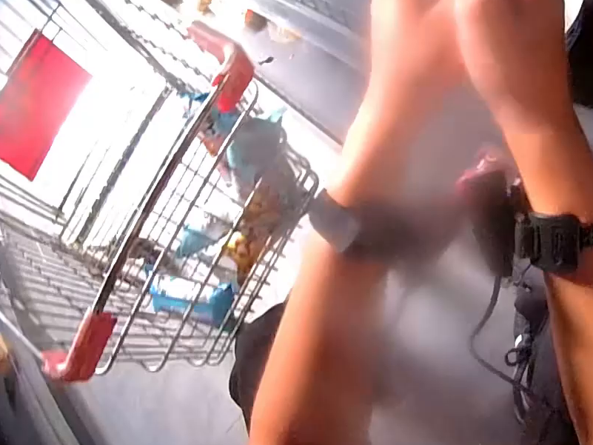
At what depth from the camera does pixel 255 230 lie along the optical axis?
55.6cm

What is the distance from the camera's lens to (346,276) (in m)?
0.268

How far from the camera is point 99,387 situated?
43.76 inches

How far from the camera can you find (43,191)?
76.4cm

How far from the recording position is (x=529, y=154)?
220mm

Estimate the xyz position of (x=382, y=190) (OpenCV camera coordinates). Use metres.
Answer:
(0.049, -0.018, 0.256)

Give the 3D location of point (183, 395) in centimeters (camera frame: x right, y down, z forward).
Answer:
(-31.4, 44.3, 111.2)

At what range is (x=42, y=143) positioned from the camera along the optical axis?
2.395ft

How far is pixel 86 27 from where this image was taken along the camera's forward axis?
71.2cm

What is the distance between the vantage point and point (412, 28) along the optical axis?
0.821 ft

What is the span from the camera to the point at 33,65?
665mm
